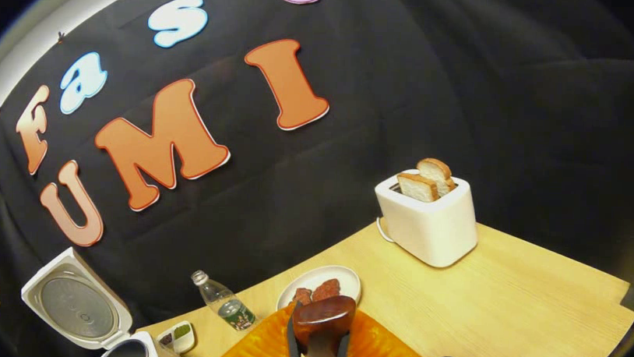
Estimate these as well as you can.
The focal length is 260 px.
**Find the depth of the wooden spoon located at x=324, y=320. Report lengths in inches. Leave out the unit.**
3.6

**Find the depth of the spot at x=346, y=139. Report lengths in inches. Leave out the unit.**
29.2

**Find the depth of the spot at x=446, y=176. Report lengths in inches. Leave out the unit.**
16.2

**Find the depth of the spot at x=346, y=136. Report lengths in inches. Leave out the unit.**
29.1

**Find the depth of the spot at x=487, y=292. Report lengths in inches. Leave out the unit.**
11.7

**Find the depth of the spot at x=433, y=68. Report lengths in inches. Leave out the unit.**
30.3

